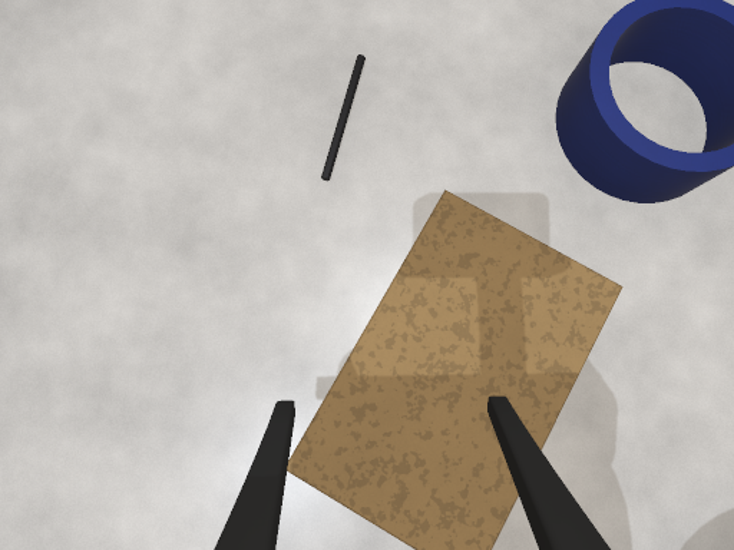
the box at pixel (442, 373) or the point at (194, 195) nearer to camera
the box at pixel (442, 373)

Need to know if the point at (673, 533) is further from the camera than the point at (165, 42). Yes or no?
no

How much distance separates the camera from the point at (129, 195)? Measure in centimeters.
30.2 cm

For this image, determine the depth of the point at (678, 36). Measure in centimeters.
29.2 cm

